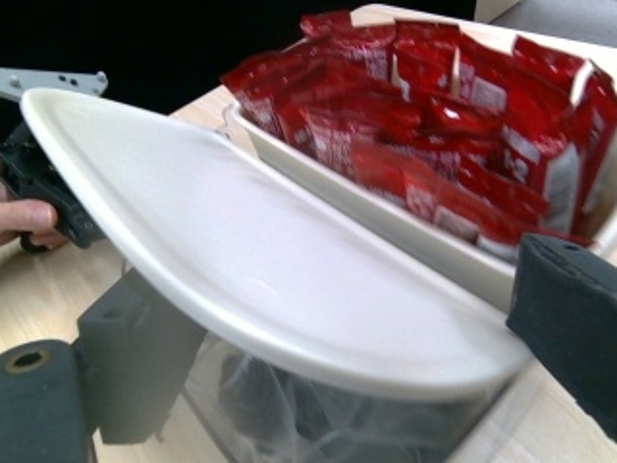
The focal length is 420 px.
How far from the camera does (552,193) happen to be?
11.1 cm

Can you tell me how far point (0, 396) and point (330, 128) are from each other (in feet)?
0.372

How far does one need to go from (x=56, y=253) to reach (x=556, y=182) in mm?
395

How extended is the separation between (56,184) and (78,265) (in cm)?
8.5

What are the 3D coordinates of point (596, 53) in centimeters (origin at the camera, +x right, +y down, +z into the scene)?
(28.2, -17.4, 39.6)

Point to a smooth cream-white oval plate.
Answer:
(234,251)

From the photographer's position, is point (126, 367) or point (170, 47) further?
point (170, 47)

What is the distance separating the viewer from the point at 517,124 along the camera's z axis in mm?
132

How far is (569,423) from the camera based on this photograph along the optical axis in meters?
0.195

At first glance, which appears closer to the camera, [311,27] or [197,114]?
[311,27]

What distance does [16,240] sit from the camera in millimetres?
403

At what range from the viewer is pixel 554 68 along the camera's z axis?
0.126 meters

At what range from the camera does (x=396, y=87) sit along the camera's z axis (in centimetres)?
14.3

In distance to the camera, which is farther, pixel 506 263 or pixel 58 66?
pixel 58 66

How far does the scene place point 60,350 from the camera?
65 millimetres

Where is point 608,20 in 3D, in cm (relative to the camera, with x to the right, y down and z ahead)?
(119.4, -84.1, 161.1)

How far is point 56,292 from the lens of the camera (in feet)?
1.121
